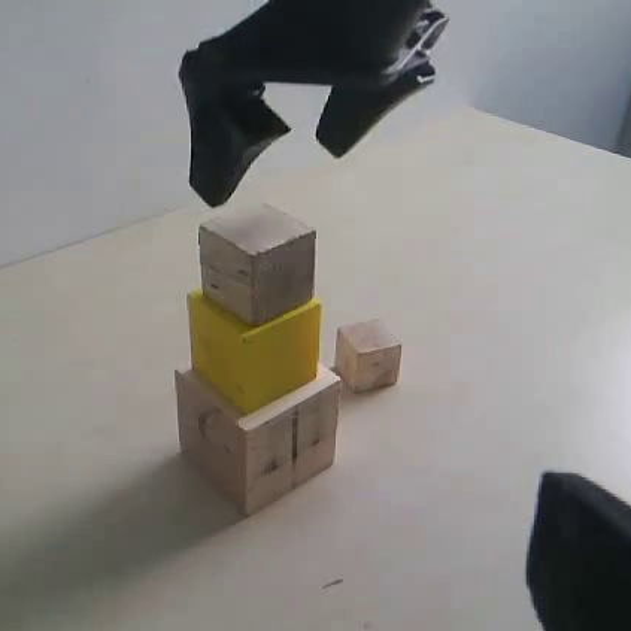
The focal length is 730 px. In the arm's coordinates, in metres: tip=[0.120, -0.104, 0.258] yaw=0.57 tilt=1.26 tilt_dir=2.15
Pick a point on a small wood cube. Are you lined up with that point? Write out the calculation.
Small wood cube: pixel (257, 252)
Where the gripper would land, going straight down: below the image
Error right in the image ≈ -0.003 m
Error up in the image ≈ 0.267 m
Image right, in the arm's axes = (cos(yaw), sin(yaw)) = (cos(0.57), sin(0.57)) = (0.842, 0.540)
Image up, in the arm's axes = (-sin(yaw), cos(yaw)) = (-0.540, 0.842)
Move = error right · image right + error up · image up = -0.003 · (0.842, 0.540) + 0.267 · (-0.540, 0.842) = (-0.147, 0.223) m
Target = tip + move = (0.120, -0.104) + (-0.147, 0.223) = (-0.027, 0.119) m
Distance to move = √((-0.147)² + 0.223²) = 0.267 m
Lined up (within 0.02 m)? 0.267 ≥ 0.02, so no
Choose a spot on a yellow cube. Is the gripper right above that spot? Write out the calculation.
Yellow cube: pixel (254, 364)
Where the gripper would land, going straight down: below the image
Error right in the image ≈ -0.004 m
Error up in the image ≈ 0.251 m
Image right, in the arm's axes = (cos(yaw), sin(yaw)) = (cos(0.57), sin(0.57)) = (0.842, 0.540)
Image up, in the arm's axes = (-sin(yaw), cos(yaw)) = (-0.540, 0.842)
Move = error right · image right + error up · image up = -0.004 · (0.842, 0.540) + 0.251 · (-0.540, 0.842) = (-0.139, 0.209) m
Target = tip + move = (0.120, -0.104) + (-0.139, 0.209) = (-0.019, 0.105) m
Distance to move = √((-0.139)² + 0.209²) = 0.251 m
Lined up (within 0.02 m)? 0.251 ≥ 0.02, so no
